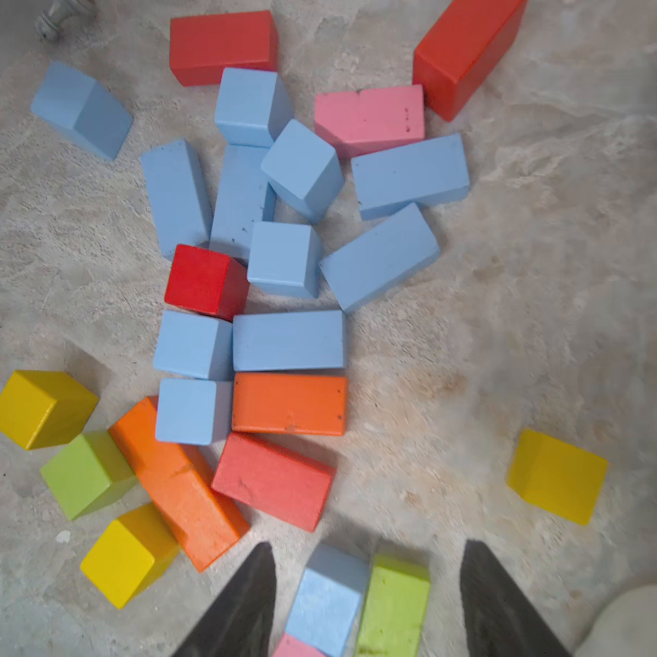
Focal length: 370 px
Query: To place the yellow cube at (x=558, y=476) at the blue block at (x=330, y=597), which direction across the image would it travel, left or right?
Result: Left.
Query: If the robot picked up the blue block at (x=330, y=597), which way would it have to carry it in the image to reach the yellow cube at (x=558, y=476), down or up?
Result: Up.
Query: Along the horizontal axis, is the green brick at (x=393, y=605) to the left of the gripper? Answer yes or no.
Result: No.
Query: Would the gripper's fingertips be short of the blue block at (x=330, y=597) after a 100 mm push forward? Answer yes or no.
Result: No.
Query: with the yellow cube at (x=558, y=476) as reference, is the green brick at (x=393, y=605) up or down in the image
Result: Down.
